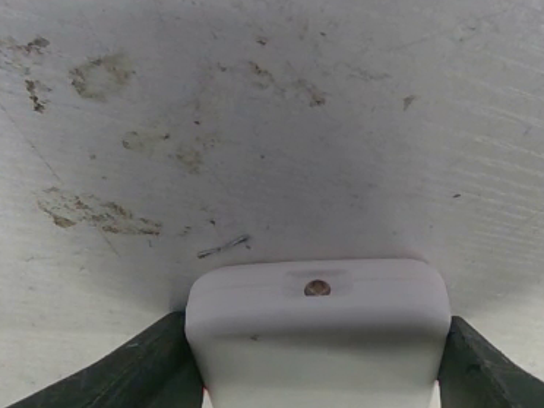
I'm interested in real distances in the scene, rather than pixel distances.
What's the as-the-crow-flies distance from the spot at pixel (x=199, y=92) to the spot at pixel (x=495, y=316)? 9.1 cm
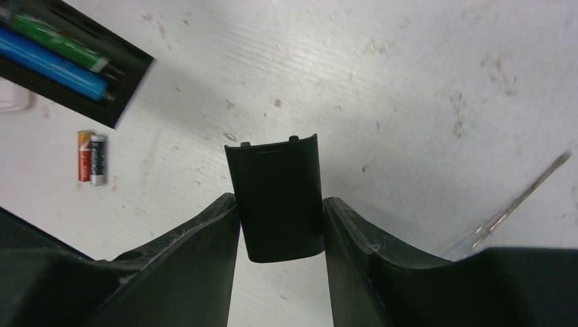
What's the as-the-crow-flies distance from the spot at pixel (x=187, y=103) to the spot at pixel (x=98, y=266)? 20.5 cm
